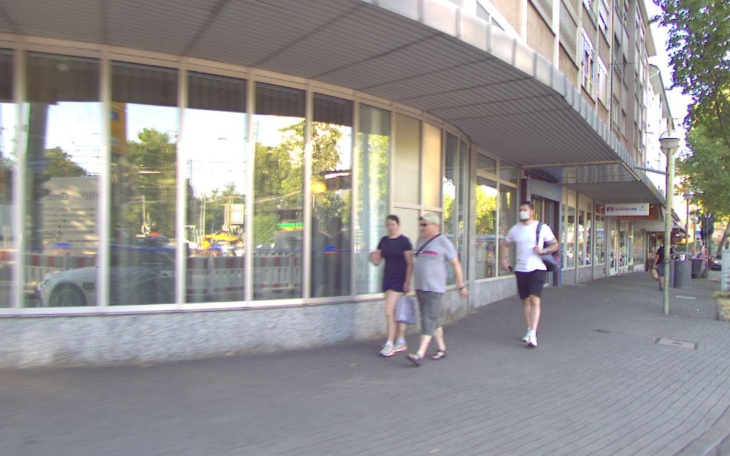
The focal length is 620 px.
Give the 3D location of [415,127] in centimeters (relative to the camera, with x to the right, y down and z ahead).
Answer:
(71, -135, 864)

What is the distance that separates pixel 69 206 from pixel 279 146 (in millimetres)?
2367

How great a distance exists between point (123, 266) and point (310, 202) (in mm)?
2129

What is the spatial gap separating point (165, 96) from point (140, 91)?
0.82 feet

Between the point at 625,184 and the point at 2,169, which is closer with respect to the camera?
the point at 2,169

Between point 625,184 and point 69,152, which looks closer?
point 69,152

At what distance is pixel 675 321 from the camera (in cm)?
1149

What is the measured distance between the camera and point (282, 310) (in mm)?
6951

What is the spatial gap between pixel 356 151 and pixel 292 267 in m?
1.58

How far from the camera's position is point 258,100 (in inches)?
284

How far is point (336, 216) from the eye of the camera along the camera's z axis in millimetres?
7851

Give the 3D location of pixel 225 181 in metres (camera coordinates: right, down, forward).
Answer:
(-1.56, -0.51, 6.97)

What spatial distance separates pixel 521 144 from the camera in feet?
39.3

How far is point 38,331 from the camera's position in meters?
5.84

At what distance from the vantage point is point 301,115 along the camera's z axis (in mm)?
7452

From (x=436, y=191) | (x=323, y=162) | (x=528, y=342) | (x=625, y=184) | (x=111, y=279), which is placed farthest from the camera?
(x=625, y=184)

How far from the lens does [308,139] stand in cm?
715

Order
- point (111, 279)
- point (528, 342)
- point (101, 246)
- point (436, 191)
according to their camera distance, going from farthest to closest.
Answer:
1. point (436, 191)
2. point (528, 342)
3. point (111, 279)
4. point (101, 246)

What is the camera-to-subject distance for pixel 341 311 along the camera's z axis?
7498mm

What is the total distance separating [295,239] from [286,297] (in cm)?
69

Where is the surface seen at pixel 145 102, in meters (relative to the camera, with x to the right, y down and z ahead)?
(-2.31, -1.27, 6.55)

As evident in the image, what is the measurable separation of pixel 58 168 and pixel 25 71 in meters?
0.94

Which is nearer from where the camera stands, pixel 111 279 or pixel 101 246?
pixel 101 246
